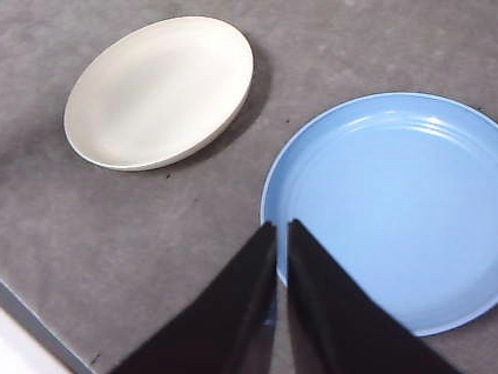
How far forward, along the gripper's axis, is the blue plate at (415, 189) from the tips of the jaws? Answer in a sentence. In the gripper's forward direction, the gap from the tips to the blue plate at (415, 189) measures 25.5 cm.
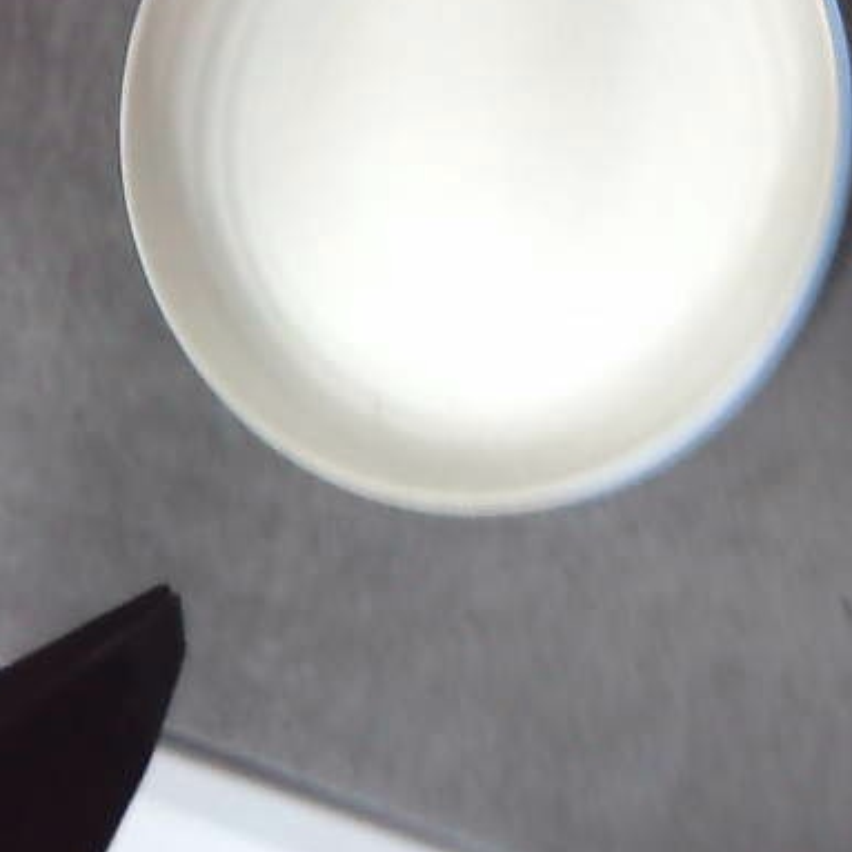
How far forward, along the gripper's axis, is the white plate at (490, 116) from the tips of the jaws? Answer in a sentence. In the gripper's forward direction, the gap from the tips to the white plate at (490, 116) measures 20.3 cm.
